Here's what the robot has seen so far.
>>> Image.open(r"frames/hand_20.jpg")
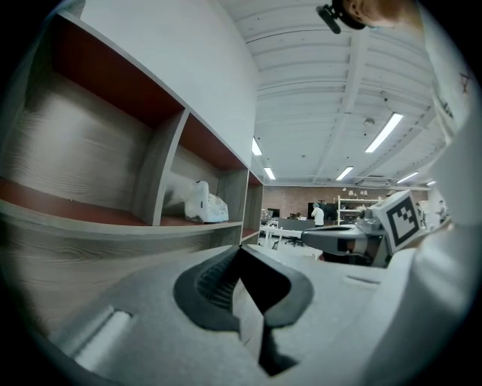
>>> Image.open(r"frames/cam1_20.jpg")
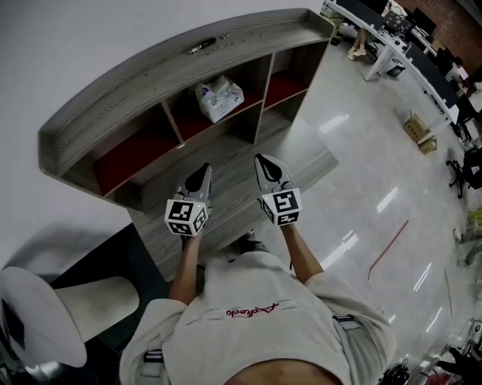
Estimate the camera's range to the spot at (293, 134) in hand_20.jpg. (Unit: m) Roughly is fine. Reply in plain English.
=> Depth: 2.33 m.
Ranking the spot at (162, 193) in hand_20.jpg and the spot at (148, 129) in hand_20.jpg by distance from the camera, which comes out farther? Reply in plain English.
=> The spot at (148, 129) in hand_20.jpg is further.
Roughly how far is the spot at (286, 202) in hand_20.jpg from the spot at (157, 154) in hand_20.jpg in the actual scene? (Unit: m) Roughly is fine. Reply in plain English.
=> About 5.22 m, straight-line.
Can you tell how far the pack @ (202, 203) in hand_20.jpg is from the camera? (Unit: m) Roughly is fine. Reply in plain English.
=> About 0.25 m from the camera.
